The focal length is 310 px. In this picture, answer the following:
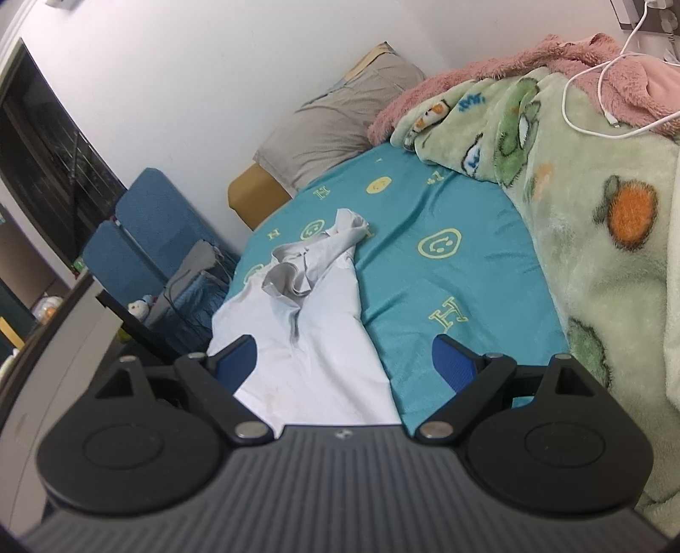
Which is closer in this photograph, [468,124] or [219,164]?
[468,124]

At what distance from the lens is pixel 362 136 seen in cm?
105.4

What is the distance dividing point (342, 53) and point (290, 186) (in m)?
0.609

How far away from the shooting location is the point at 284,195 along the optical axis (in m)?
1.215

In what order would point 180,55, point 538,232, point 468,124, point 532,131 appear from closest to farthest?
1. point 538,232
2. point 532,131
3. point 468,124
4. point 180,55

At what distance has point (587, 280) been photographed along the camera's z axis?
0.193 m

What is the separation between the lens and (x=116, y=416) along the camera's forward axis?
49 mm

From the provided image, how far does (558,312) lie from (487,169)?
32.6cm

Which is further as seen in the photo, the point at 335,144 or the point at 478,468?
the point at 335,144

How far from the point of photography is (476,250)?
1.437ft

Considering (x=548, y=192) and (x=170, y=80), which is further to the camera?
(x=170, y=80)

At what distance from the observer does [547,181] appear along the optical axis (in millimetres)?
266

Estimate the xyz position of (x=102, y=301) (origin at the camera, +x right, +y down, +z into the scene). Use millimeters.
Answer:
(-759, 129, 774)

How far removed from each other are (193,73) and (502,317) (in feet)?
4.651

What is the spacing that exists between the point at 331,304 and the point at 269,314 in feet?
0.551

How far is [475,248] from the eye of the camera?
17.38 inches

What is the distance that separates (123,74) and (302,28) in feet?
2.839

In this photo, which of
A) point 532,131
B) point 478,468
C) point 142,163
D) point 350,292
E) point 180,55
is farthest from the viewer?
point 142,163

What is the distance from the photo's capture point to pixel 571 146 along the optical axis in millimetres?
248

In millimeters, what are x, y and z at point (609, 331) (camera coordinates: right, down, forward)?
(193, 51, 165)

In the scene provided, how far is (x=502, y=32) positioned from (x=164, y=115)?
4.475 feet

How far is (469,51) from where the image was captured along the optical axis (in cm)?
89.0

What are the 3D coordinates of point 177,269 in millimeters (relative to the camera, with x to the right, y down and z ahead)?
(-861, 46, 1471)
